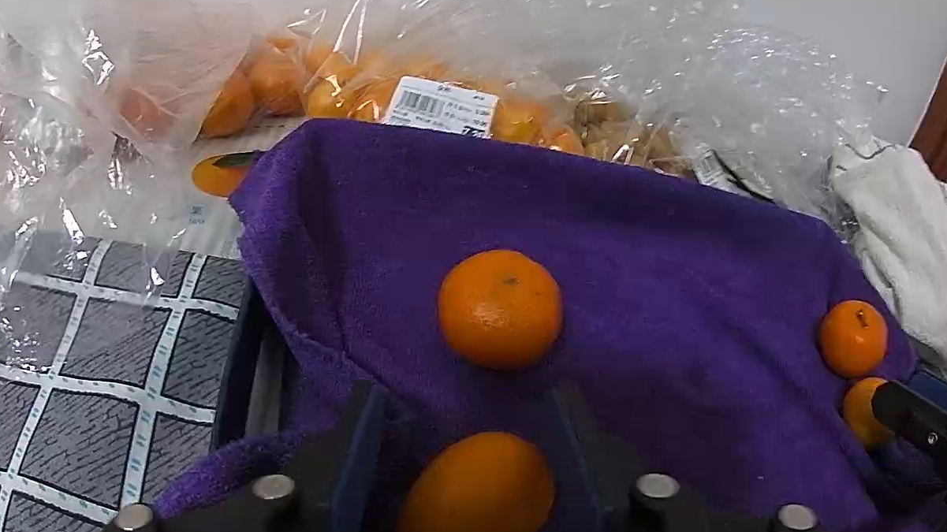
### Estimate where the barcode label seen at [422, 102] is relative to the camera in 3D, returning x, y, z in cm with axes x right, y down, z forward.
(-2.4, -9.4, 25.8)

